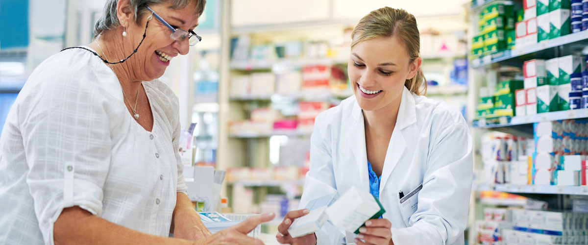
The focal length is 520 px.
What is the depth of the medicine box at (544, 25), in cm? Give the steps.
Opposite edges: (543, 14), (543, 40)
Actual size: about 13.0 cm
Size in pixels = 40 - 14 = 26 px
Distance from the camera = focal length * actual size / size in pixels = 520 * 13.0 / 26 = 260.0 cm
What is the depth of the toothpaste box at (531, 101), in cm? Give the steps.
Opposite edges: (531, 88), (531, 114)
Actual size: about 13.5 cm
Size in pixels = 114 - 88 = 26 px
Distance from the camera = focal length * actual size / size in pixels = 520 * 13.5 / 26 = 270.0 cm
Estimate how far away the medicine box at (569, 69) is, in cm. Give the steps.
Opposite edges: (568, 55), (568, 83)
Actual size: about 13.4 cm
Size in pixels = 83 - 55 = 28 px
Distance from the camera = focal length * actual size / size in pixels = 520 * 13.4 / 28 = 248.9 cm
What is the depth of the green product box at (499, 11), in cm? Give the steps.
Opposite edges: (480, 12), (513, 7)
Actual size: about 19.0 cm
Size in pixels = sqrt((513 - 480)^2 + (12 - 7)^2) = 33 px
Distance from the camera = focal length * actual size / size in pixels = 520 * 19.0 / 33 = 299.4 cm
